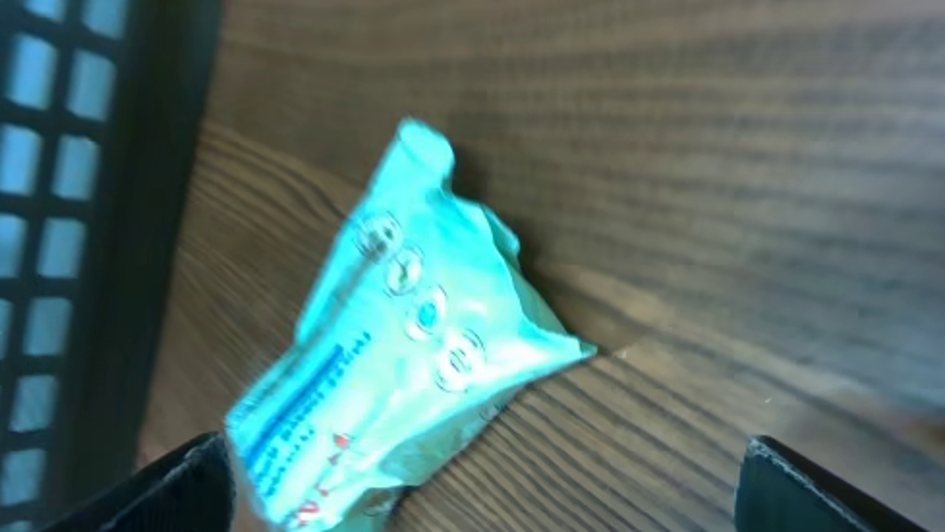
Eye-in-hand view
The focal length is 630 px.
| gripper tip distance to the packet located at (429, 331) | 5.3 cm |
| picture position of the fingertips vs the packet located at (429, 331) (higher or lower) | lower |
